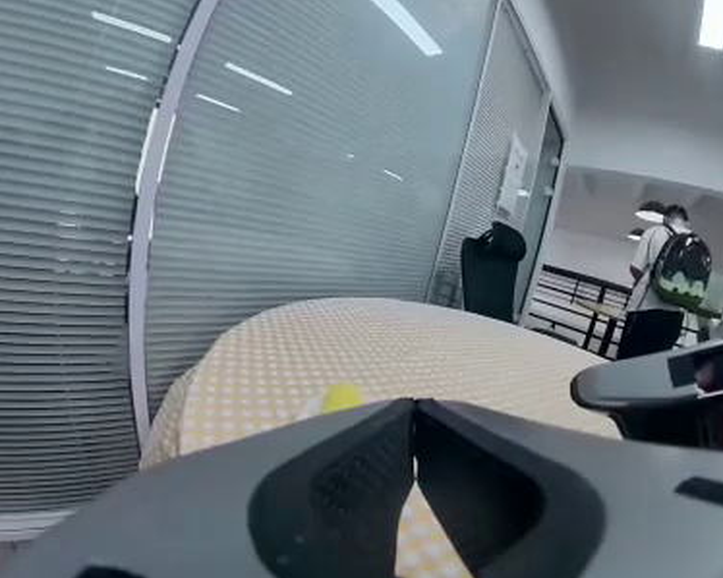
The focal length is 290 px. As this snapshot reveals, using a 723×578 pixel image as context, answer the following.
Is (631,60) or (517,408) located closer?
(517,408)

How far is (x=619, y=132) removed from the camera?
1.918 metres

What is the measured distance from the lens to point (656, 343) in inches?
52.32

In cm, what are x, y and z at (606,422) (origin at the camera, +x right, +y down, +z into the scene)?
(40.0, 23.7, 37.3)

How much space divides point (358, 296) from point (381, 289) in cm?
11.2

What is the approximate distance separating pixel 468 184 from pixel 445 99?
1.379 feet

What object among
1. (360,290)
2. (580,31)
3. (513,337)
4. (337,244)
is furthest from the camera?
(580,31)

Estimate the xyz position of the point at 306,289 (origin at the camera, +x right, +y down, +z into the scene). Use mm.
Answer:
(-160, 1, 853)

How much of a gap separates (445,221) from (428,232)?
125 millimetres

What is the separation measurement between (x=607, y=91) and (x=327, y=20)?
10.241ft

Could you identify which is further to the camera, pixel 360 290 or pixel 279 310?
pixel 360 290

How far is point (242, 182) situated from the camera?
636mm

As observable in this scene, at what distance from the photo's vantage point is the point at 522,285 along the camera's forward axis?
2.599 m

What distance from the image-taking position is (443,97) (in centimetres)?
96.1

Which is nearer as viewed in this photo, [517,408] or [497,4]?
[517,408]

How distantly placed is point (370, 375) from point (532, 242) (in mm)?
2637

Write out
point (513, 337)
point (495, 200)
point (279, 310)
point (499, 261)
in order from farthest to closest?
point (495, 200) → point (499, 261) → point (513, 337) → point (279, 310)

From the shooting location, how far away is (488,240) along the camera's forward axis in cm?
117.4

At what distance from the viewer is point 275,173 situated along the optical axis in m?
0.680

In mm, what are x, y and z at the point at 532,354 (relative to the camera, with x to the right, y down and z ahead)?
(412, 169, 637)

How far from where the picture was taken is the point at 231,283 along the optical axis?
2.297 ft

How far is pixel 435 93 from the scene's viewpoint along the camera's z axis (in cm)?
92.7

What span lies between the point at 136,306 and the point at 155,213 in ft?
0.644
